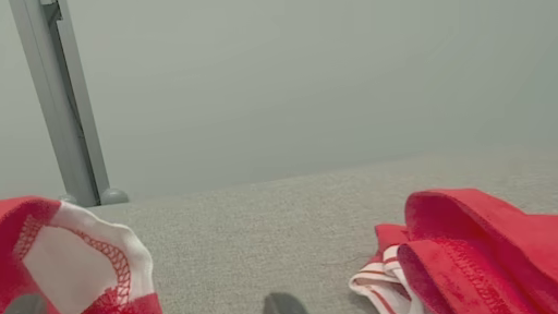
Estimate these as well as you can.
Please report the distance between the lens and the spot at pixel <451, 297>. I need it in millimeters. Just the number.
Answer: 221
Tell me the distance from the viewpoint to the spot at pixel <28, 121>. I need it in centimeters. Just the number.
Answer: 69.2
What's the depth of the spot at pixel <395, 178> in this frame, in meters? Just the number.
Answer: 0.432
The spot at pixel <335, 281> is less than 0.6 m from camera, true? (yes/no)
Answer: Yes.
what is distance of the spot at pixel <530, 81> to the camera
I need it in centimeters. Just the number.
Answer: 78.9
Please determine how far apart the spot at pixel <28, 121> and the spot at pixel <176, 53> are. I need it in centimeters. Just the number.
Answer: 21.7
